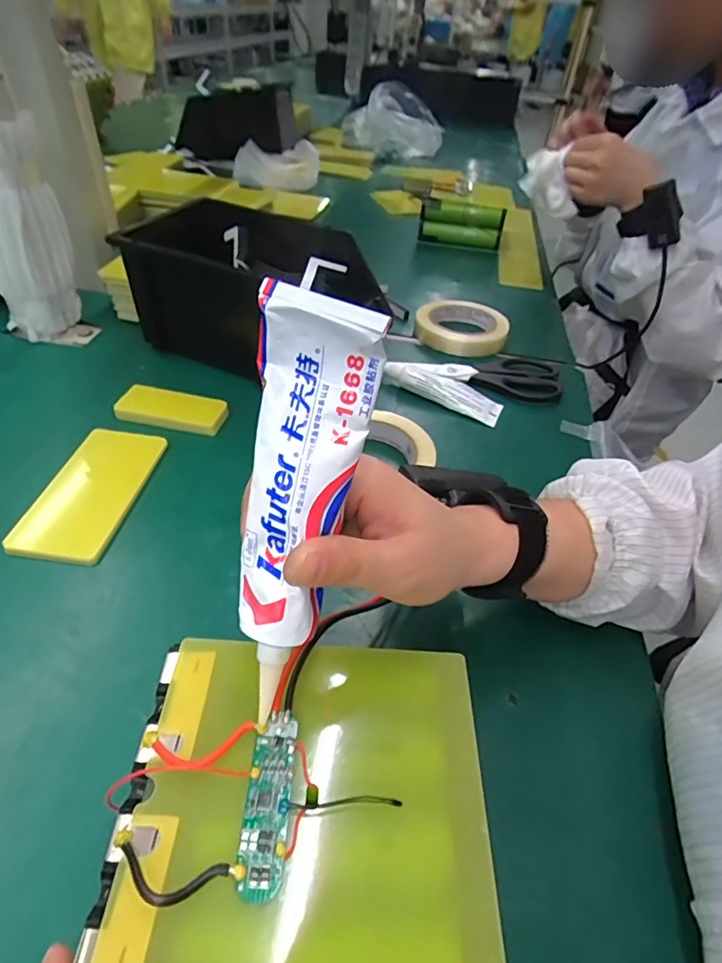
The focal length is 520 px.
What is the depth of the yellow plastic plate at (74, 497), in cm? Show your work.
Opposite edges: (145, 434), (43, 559)
True span ≈ 13.1 cm
Span in pixels = √((145 − 43)² + (559 − 434)²) = 161 px
Depth = focal length × true span / span in pixels = 520 × 13.1 / 161 = 42.3 cm
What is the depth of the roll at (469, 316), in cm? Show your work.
Opposite edges: (415, 319), (508, 336)
True span ≈ 11.9 cm
Span in pixels = √((508 − 415)² + (336 − 319)²) = 95 px
Depth = focal length × true span / span in pixels = 520 × 11.9 / 95 = 65.1 cm
